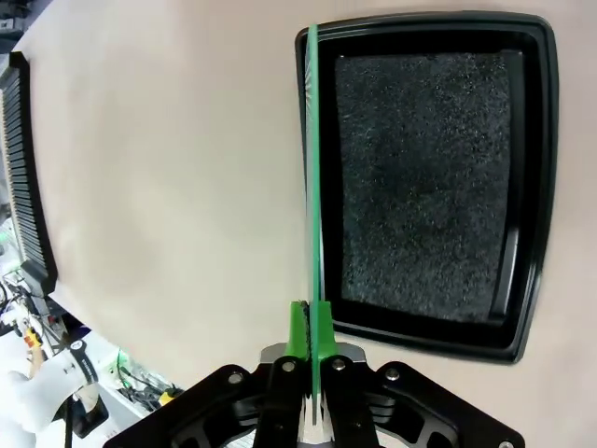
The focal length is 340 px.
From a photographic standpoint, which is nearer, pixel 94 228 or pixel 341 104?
pixel 341 104

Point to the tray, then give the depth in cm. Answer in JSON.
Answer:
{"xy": [534, 187], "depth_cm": 14.0}

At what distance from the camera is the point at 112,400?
3.019ft

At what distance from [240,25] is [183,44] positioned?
0.063m

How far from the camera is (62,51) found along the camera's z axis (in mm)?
347

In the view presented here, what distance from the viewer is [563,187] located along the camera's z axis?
0.145m

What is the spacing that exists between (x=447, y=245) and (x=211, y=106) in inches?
7.84

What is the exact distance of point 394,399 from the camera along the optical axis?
91mm

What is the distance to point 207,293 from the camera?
31.4 cm

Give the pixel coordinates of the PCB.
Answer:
(312, 159)

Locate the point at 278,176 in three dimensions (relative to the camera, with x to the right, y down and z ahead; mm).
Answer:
(-15, -38, 236)

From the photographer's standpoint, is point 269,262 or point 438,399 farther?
point 269,262

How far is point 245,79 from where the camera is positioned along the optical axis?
0.737 feet

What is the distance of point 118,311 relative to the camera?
44.1 centimetres

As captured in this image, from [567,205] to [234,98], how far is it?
0.234 meters

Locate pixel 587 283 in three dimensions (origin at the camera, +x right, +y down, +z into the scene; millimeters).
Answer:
(175, 32, 148)

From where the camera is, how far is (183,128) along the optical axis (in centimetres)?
26.8

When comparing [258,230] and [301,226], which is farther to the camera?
[258,230]

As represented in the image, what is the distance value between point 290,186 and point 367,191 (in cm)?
6.0
